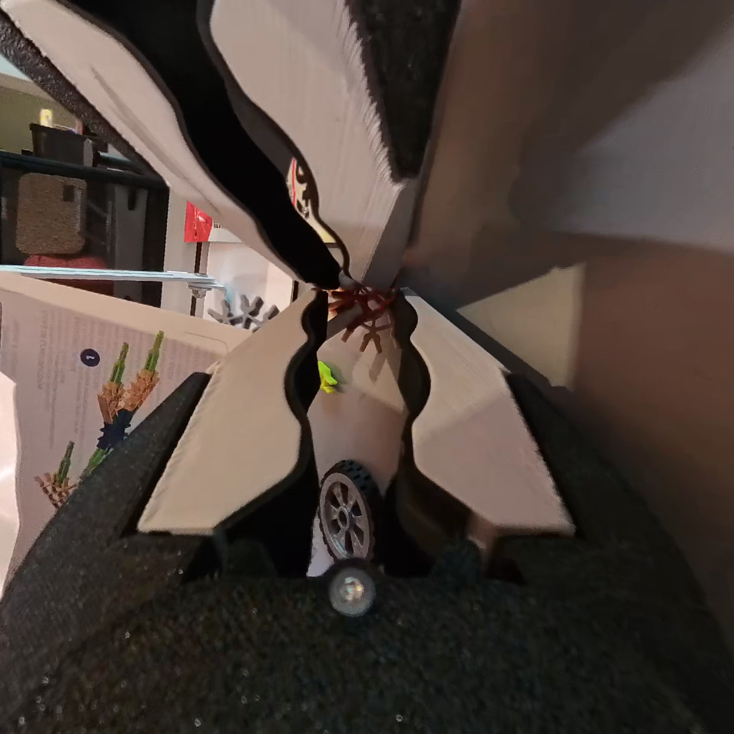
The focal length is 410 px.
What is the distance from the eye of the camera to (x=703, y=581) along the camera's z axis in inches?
3.41

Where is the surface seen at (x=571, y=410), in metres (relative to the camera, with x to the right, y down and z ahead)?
(0.052, 0.010, 0.105)

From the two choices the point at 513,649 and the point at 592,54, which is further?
the point at 592,54

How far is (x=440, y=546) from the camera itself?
0.075m

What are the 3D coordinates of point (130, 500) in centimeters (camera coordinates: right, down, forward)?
(-3.9, 2.1, 6.8)

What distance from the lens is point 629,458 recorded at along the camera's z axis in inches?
3.75

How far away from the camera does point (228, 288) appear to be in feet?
0.994

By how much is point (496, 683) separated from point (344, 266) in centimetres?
9.0

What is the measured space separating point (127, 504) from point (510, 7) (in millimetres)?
156

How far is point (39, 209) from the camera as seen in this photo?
40.46 inches

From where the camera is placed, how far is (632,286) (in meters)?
0.092

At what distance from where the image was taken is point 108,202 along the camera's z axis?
114.1 cm

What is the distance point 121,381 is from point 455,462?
0.135m

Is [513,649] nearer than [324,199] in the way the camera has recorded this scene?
Yes

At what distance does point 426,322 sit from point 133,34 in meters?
0.085

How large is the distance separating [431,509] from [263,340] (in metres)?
0.059

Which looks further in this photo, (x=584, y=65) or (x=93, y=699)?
(x=584, y=65)

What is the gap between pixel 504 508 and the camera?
0.068m

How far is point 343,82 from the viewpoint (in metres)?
0.057

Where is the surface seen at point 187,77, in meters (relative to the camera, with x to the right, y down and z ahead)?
(-0.034, -0.055, 0.072)

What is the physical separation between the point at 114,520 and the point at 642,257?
115 millimetres
